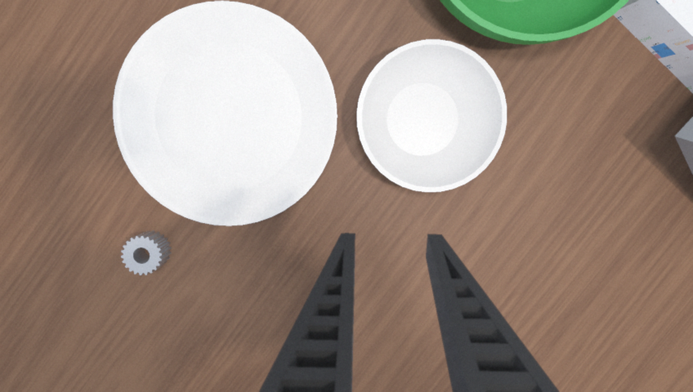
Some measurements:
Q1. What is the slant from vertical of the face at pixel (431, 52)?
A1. about 21°

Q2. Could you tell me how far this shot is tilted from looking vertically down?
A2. about 6°

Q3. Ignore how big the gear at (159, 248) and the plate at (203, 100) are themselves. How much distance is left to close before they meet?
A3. about 2.2 centimetres

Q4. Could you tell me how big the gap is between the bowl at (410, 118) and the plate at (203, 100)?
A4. about 1.9 centimetres

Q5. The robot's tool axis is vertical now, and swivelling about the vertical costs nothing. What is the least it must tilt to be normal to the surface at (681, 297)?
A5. about 0°

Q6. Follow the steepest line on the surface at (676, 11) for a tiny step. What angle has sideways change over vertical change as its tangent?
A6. about 89°

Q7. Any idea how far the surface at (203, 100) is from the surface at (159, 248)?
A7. about 10.8 centimetres

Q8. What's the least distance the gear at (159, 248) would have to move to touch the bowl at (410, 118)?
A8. about 15.6 centimetres

